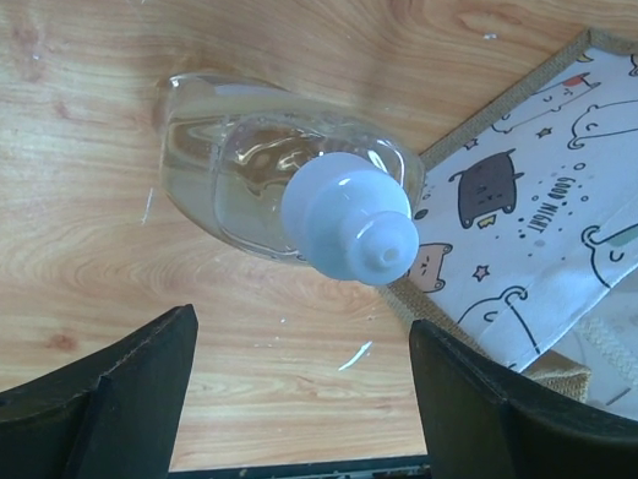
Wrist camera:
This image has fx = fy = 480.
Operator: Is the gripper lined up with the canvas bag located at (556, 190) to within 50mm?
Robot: No.
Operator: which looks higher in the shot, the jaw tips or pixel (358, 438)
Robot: The jaw tips.
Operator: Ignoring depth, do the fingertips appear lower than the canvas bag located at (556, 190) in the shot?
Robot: Yes.
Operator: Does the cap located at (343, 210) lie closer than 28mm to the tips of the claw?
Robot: No.
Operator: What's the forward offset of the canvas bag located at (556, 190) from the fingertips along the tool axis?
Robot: ~101mm.
